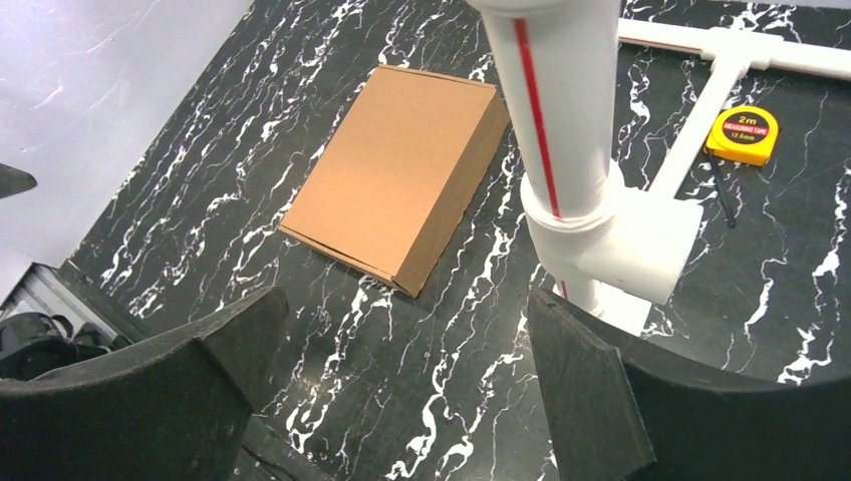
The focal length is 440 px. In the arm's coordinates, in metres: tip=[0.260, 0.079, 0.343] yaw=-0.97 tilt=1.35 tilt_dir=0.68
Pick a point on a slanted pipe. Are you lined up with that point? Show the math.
Slanted pipe: pixel (562, 150)
Spot straight below the gripper: (526, 402)
Gap right in the image ≈ 0.057 m
Gap up in the image ≈ 0.016 m
Image right, in the arm's axes = (cos(yaw), sin(yaw)) = (cos(-0.97), sin(-0.97)) = (0.565, -0.825)
Image up, in the arm's axes = (-sin(yaw), cos(yaw)) = (0.825, 0.565)
Move = gap right * image right + gap up * image up = 0.057 * (0.565, -0.825) + 0.016 * (0.825, 0.565) = (0.045, -0.038) m
New position = tip + move = (0.260, 0.079) + (0.045, -0.038) = (0.305, 0.041) m
Distance to move = sqrt(0.045^2 + (-0.038)^2) = 0.059 m
Lined up (within 0.02 m)? 0.059 >= 0.02, so no
